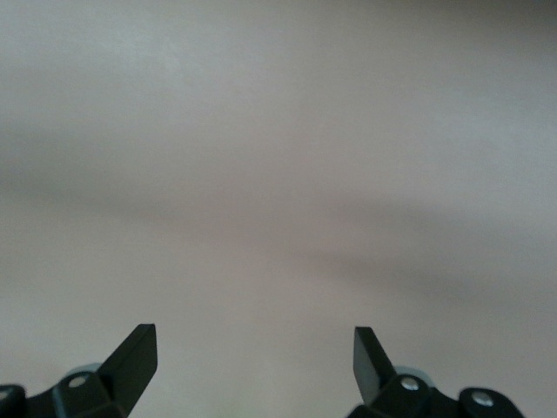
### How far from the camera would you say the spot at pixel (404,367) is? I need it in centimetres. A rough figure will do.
approximately 57 cm

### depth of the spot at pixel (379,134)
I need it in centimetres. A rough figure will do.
approximately 48 cm

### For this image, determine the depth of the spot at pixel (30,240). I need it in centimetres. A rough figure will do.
approximately 55 cm

